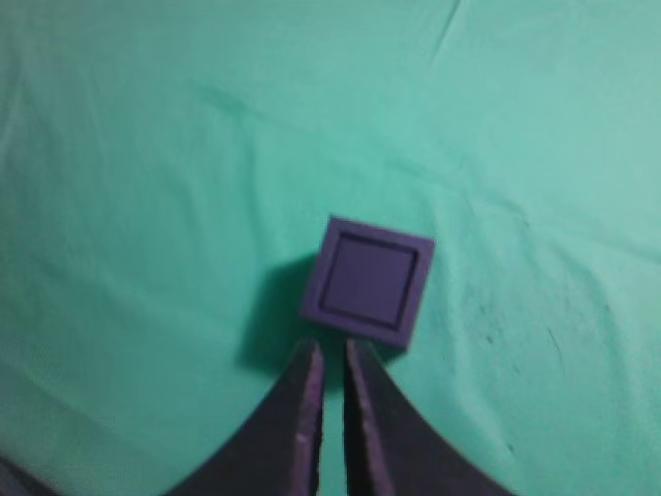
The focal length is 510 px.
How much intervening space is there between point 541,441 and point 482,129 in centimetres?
26.3

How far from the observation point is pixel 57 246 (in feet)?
1.633

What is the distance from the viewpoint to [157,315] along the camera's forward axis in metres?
0.457

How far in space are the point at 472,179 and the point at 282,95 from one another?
0.205 metres

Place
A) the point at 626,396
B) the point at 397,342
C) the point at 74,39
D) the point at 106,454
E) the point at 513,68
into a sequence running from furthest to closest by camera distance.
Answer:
the point at 74,39 → the point at 513,68 → the point at 106,454 → the point at 626,396 → the point at 397,342

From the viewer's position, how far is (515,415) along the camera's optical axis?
38.8cm

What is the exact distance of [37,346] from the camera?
1.535 ft

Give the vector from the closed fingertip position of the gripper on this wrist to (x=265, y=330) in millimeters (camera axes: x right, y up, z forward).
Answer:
(-56, -61, 316)

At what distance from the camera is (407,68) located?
49.5 cm

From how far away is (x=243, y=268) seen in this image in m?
0.457

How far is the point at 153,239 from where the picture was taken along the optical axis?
48.3cm

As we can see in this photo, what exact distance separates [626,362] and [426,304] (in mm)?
154

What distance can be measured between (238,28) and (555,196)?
36.3 cm

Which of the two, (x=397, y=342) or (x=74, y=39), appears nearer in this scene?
(x=397, y=342)

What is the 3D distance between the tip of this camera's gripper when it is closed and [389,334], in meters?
0.230

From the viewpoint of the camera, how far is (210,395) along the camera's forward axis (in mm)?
428

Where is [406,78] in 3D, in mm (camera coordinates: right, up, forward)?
(71, 147, 492)

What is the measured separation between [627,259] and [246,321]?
1.043 ft

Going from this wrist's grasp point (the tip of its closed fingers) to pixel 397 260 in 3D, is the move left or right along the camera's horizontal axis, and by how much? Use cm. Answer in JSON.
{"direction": "right", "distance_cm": 4.7}

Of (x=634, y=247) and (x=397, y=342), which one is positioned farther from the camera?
(x=634, y=247)

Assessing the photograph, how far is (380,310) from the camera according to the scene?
0.350 metres

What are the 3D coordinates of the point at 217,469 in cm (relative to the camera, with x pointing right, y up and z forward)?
(-1.5, -3.2, 6.8)

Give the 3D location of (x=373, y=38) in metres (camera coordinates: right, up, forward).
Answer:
(0.041, 0.192, 0.512)

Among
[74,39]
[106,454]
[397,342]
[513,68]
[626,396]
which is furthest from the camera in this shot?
[74,39]

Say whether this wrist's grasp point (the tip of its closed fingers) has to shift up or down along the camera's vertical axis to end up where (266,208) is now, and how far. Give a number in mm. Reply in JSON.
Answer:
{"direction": "up", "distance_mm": 45}

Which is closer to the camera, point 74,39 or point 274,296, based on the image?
point 274,296

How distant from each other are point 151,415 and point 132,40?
1.296 ft
